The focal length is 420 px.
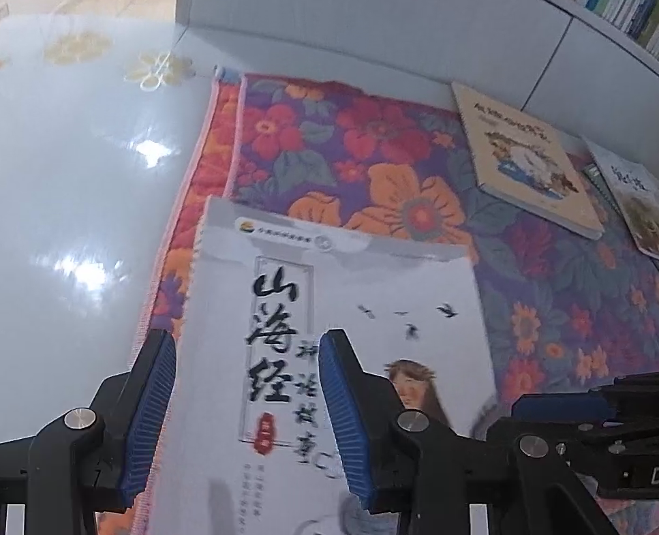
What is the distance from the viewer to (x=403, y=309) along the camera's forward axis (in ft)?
0.765

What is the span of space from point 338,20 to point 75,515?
531 millimetres

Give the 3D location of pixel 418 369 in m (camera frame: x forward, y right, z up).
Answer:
(0.216, 0.049, -0.054)

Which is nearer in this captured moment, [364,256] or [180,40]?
[364,256]

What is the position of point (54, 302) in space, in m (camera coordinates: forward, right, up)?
(0.219, -0.168, -0.025)

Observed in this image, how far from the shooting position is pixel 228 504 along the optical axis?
150mm

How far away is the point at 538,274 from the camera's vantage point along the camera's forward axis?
0.347 m

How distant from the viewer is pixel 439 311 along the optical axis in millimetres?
240

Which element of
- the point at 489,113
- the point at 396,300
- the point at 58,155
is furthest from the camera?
the point at 489,113

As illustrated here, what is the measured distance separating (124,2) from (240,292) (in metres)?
2.604

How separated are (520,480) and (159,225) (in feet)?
0.870

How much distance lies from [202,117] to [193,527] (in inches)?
12.70

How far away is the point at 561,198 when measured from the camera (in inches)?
16.10

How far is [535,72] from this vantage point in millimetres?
498

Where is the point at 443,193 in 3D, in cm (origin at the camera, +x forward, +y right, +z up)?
(36.0, 10.4, 6.3)

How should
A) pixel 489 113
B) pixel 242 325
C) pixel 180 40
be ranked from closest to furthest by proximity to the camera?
pixel 242 325 < pixel 180 40 < pixel 489 113

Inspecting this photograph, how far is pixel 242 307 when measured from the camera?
0.201m

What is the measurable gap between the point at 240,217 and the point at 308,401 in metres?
0.106

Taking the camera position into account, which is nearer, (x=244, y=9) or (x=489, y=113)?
(x=244, y=9)

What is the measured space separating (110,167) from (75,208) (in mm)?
47

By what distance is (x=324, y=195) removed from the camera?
0.320m

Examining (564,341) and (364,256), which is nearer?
(364,256)

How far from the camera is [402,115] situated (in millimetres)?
424
